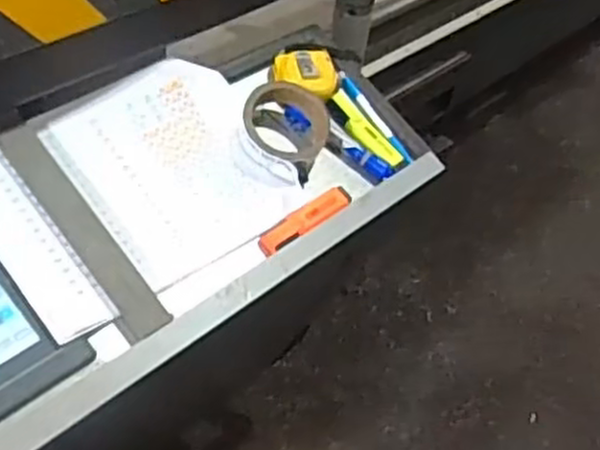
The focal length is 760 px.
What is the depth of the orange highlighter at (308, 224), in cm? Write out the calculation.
Endpoints: (259, 249), (346, 191)
Real span ≈ 10.8 cm
Span in pixels = √((346 - 259)² + (249 - 191)²) = 105 px
Distance = focal length · real span / span in pixels = 760 · 10.8 / 105 = 78.2 cm
